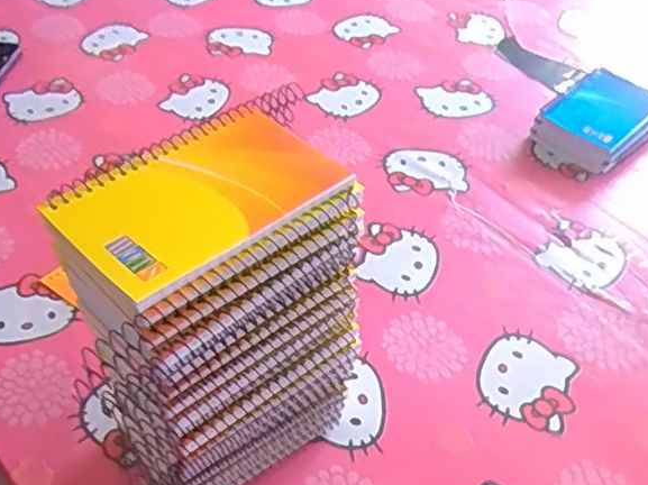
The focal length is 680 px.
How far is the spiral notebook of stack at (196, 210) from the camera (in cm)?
33.1
